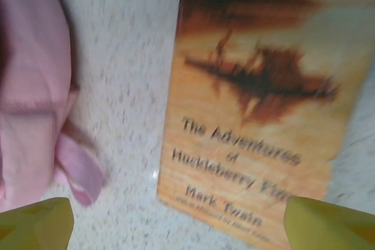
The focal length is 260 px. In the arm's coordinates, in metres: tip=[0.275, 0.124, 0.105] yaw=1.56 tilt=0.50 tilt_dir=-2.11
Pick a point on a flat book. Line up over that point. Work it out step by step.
Flat book: pixel (258, 119)
Spot straight below the gripper: (229, 146)
Offset right in the picture ~ 0.017 m
Offset up in the picture ~ 0.020 m
Picture right, in the arm's axes = (cos(yaw), sin(yaw)) = (cos(1.56), sin(1.56)) = (0.011, 1.000)
Picture up, in the arm's axes = (-sin(yaw), cos(yaw)) = (-1.000, 0.011)
Move = offset right * picture right + offset up * picture up = 0.017 * (0.011, 1.000) + 0.020 * (-1.000, 0.011) = (-0.020, 0.017) m
New position = tip + move = (0.275, 0.124) + (-0.020, 0.017) = (0.255, 0.141) m
Distance to move = sqrt((-0.020)**2 + 0.017**2) = 0.026 m
Lined up already (within 0.02 m)? 0.026 >= 0.02, so no
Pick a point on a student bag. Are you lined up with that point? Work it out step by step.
Student bag: pixel (16, 73)
Spot straight below the gripper: (229, 146)
Offset right in the picture ~ -0.156 m
Offset up in the picture ~ 0.045 m
Picture right, in the arm's axes = (cos(yaw), sin(yaw)) = (cos(1.56), sin(1.56)) = (0.011, 1.000)
Picture up, in the arm's axes = (-sin(yaw), cos(yaw)) = (-1.000, 0.011)
Move = offset right * picture right + offset up * picture up = -0.156 * (0.011, 1.000) + 0.045 * (-1.000, 0.011) = (-0.047, -0.156) m
New position = tip + move = (0.275, 0.124) + (-0.047, -0.156) = (0.228, -0.032) m
Distance to move = sqrt((-0.047)**2 + (-0.156)**2) = 0.163 m
Lined up (within 0.02 m)? 0.163 >= 0.02, so no
